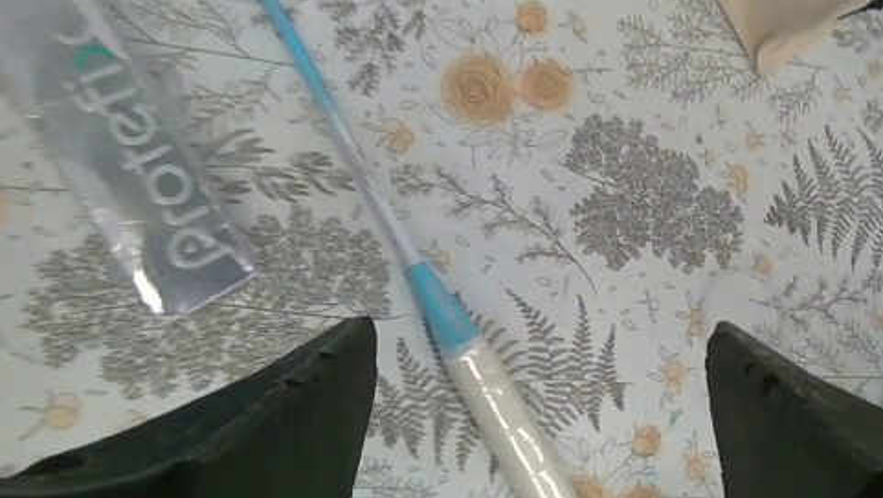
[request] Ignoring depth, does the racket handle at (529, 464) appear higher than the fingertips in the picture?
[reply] No
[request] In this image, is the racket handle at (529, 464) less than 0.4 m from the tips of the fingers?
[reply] Yes
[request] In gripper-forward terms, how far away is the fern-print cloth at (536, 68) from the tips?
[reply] 10.0 in
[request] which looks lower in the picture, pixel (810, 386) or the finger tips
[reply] Pixel (810, 386)
